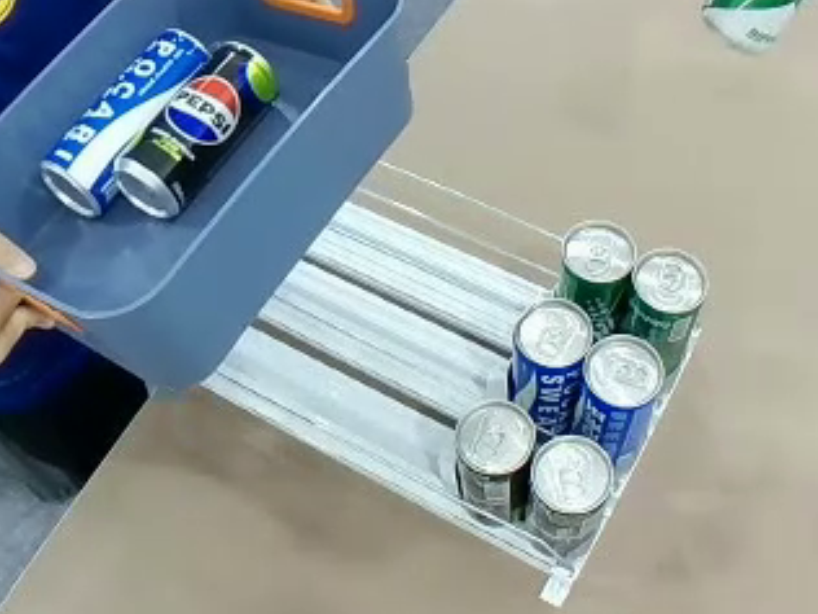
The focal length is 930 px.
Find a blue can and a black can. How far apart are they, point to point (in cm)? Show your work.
Blue can: at (78, 177), depth ≈ 55.3 cm
Black can: at (213, 112), depth ≈ 55.6 cm
Gap in the image plane ≈ 9.2 cm
Depth gap = 55.6 - 55.3 = 0.3 cm
Distance = √(gap in the image plane² + depth gap²) = √(9.2² + 0.3²) = 9.2 cm
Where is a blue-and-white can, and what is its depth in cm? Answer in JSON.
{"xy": [619, 371], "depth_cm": 57.6}
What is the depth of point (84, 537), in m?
0.727
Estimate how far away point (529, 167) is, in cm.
83.4
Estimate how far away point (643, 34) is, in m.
0.895
